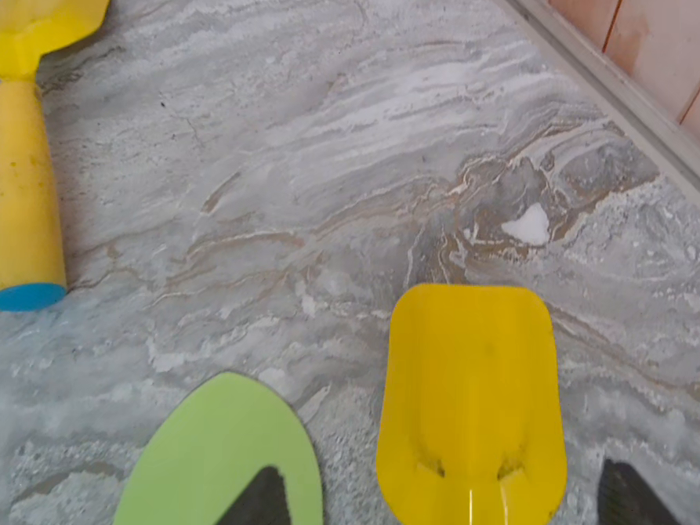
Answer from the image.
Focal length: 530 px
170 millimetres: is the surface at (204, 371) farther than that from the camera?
Yes.

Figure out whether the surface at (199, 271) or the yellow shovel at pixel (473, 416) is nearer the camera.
yellow shovel at pixel (473, 416)

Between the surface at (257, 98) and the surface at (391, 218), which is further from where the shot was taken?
surface at (257, 98)

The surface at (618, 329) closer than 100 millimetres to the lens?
No.

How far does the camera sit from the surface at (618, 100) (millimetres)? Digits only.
280

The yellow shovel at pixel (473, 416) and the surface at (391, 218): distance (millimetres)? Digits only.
97

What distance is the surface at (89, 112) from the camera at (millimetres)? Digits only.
305

